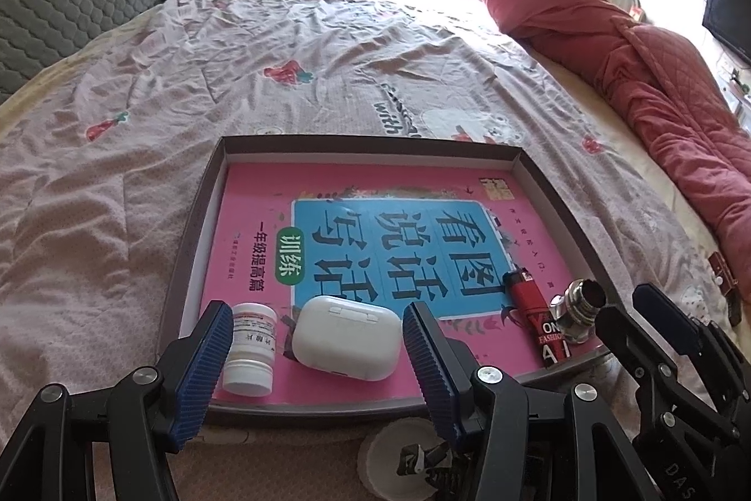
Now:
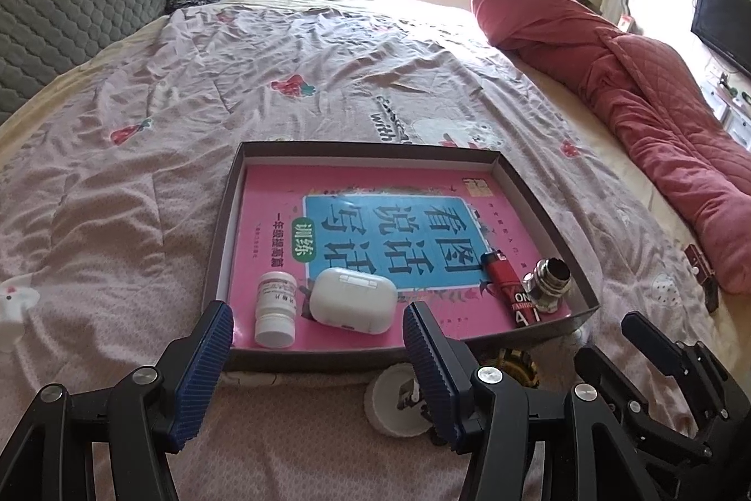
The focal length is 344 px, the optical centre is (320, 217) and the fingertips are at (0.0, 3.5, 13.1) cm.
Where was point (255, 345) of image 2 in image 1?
[224, 395]
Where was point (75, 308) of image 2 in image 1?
[29, 335]
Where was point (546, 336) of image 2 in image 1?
[574, 371]
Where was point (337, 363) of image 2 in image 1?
[325, 420]
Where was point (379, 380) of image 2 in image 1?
[377, 438]
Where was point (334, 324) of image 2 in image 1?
[322, 369]
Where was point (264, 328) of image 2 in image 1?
[233, 378]
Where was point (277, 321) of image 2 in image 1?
[249, 369]
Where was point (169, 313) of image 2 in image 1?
[128, 345]
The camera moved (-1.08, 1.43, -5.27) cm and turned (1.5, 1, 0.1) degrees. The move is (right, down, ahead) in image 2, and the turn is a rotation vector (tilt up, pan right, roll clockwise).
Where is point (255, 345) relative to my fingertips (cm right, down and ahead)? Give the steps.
Same point in image 1: (224, 395)
Lens distortion: too large to triangulate
Depth by eye ≈ 20.9 cm
Right of the camera ≈ -4.2 cm
Down from the camera ≈ 8.3 cm
Offset = (right, down, depth) - fingertips = (-4.2, 8.3, 20.9) - (0.0, 3.5, 13.1) = (-4.2, 4.8, 7.8) cm
Between the fingers? no
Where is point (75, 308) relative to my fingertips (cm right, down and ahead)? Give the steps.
Same point in image 1: (29, 335)
Lens distortion: too large to triangulate
Depth by eye ≈ 20.4 cm
Right of the camera ≈ -18.5 cm
Down from the camera ≈ 6.8 cm
Offset = (right, down, depth) - fingertips = (-18.5, 6.8, 20.4) - (0.0, 3.5, 13.1) = (-18.5, 3.3, 7.3) cm
Between the fingers? no
